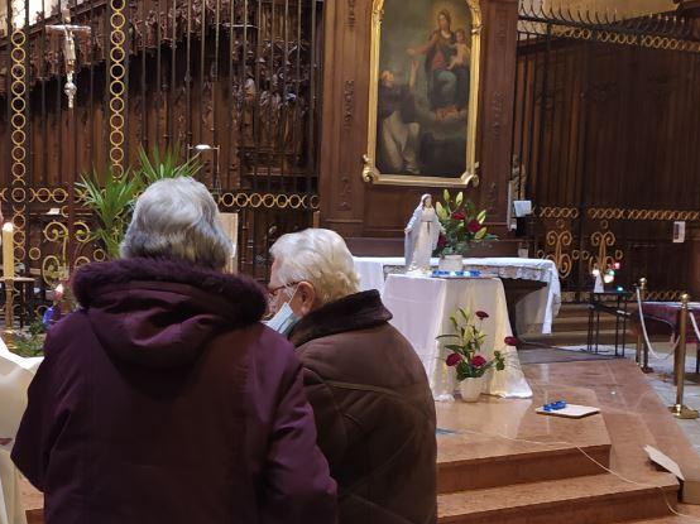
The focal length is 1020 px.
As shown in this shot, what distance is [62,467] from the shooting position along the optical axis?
5.87 ft

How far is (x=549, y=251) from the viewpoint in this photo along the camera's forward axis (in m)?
14.6

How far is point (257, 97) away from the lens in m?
10.5

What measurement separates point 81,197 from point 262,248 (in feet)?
7.32

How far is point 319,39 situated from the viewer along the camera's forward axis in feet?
35.5

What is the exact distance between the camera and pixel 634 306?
12.6 metres

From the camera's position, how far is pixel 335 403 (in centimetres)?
213

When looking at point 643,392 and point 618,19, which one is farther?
point 618,19

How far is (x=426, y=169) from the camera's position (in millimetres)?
11353

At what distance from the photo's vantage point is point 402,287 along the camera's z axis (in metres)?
7.88

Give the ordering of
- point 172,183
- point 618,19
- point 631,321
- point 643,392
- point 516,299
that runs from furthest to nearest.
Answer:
point 618,19 > point 631,321 > point 516,299 > point 643,392 > point 172,183

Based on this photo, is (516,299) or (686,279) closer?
(516,299)

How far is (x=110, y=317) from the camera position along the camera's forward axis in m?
1.75

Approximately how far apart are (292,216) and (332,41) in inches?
72.1

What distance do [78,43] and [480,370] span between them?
7.02m

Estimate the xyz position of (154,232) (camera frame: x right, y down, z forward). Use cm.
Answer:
(-36, -5, 185)

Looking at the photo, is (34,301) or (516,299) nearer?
(34,301)

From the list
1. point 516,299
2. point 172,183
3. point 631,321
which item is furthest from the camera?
point 631,321

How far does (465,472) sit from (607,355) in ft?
22.3

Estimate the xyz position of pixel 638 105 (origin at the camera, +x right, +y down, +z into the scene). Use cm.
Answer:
(405, -220, 1548)

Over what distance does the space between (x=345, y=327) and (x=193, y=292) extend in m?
0.52

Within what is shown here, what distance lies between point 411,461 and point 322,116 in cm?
872

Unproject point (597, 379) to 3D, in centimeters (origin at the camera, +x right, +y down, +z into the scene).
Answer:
(226, 110, 981)
